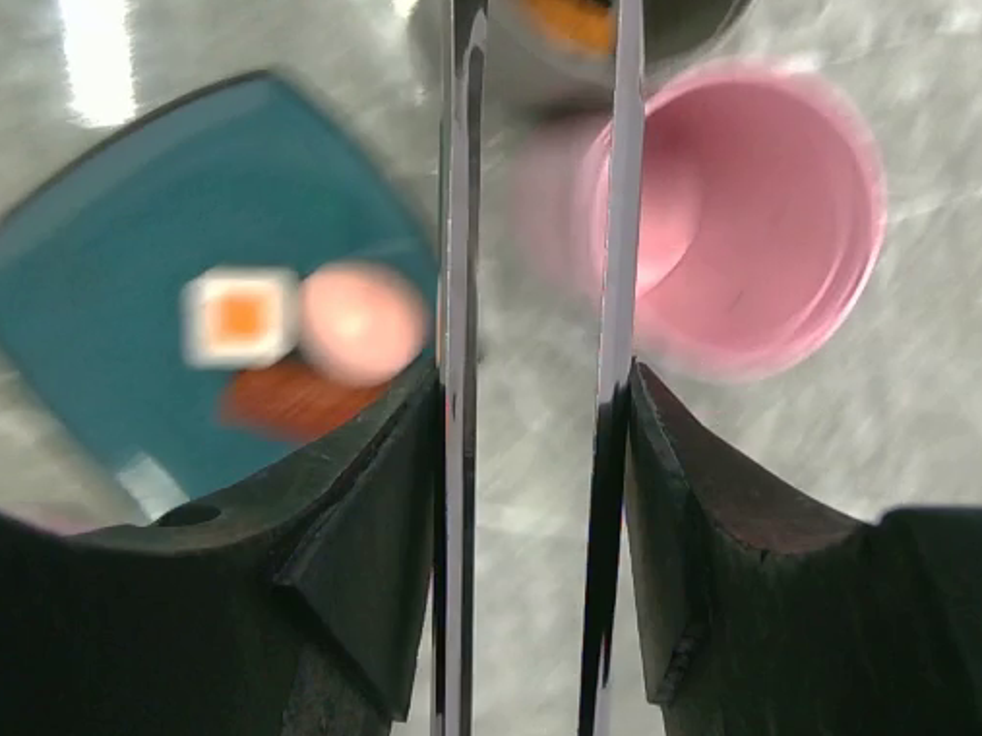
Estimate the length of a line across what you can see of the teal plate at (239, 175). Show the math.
Actual span ≈ 18.0 cm
Edge pixels: (55, 413), (362, 149)
Apparent span = √((362 - 55)² + (413 - 149)²) = 405 px
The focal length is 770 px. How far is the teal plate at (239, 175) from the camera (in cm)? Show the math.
Depth = focal length · actual span / apparent span = 770 · 18.0 / 405 = 34.2 cm
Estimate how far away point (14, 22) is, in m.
0.327
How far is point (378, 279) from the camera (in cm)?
34.7
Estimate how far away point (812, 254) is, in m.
0.307
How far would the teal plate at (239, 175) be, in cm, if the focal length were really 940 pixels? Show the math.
Depth = focal length · actual span / apparent span = 940 · 18.0 / 405 = 41.8 cm
